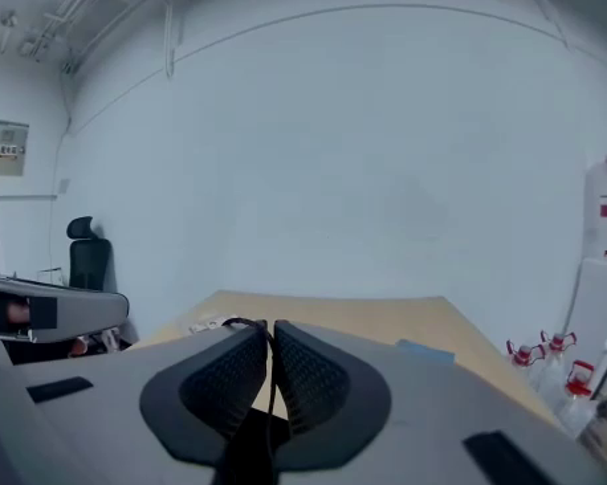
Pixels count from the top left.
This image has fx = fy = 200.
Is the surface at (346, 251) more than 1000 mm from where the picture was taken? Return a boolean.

false

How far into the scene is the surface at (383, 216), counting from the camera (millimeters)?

756 mm or so.

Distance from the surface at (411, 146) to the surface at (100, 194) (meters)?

My estimate is 2.012 m.

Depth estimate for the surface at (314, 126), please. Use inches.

Somewhere near 29.2 in.

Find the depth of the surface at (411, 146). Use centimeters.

69.3 cm from the camera.

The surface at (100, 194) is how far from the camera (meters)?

About 1.037 m from the camera.

